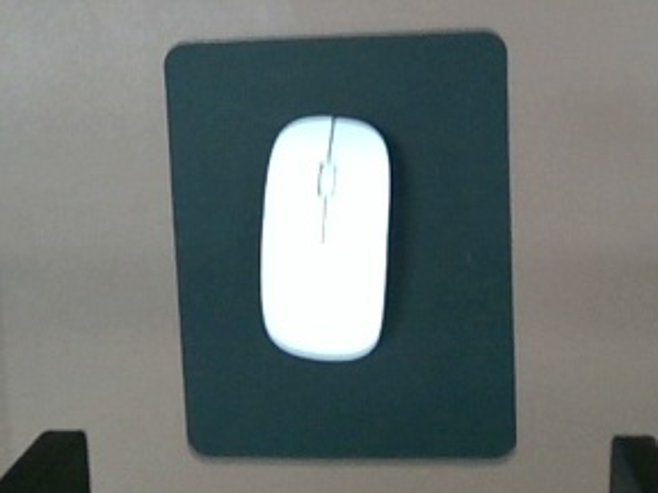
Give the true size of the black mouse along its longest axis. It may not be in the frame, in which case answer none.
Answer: none
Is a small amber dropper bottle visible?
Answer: No
Locate a mouse with one point. It may not be in the frame, in which case answer none.
Answer: x=325, y=240
